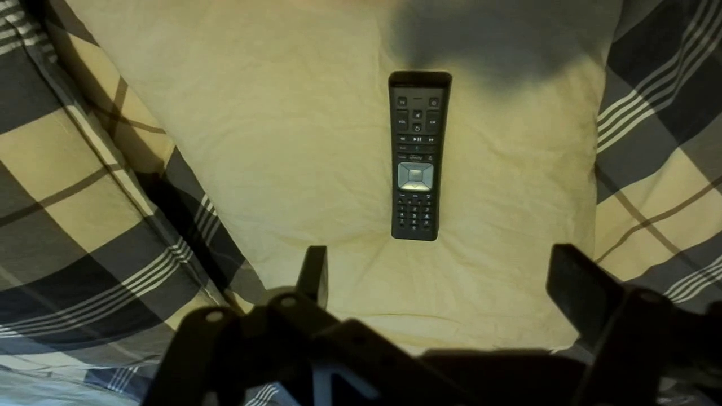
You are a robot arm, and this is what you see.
1. Estimate how far from the lens point (x=669, y=26) is. [inches] Answer in JSON.
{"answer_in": 15.0}
2. From the camera's point of view, is point (x=53, y=46) or point (x=154, y=153) farther away? Answer in JSON.
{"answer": "point (x=154, y=153)"}
3. Locate a white pillow with one point. Answer in JSON.
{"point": [344, 170]}
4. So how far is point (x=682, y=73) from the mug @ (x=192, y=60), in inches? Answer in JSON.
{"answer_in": null}
